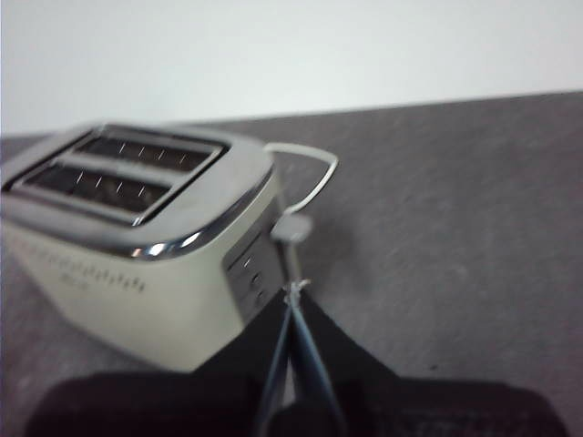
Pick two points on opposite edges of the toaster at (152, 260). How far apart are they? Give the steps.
Real size ≈ 21.0 cm
Endpoints: (135, 355), (176, 128)
Size in pixels = √((176 − 135)² + (355 − 128)²) = 231 px
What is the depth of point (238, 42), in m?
0.730
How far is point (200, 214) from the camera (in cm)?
27.6
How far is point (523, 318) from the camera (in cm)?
38.8
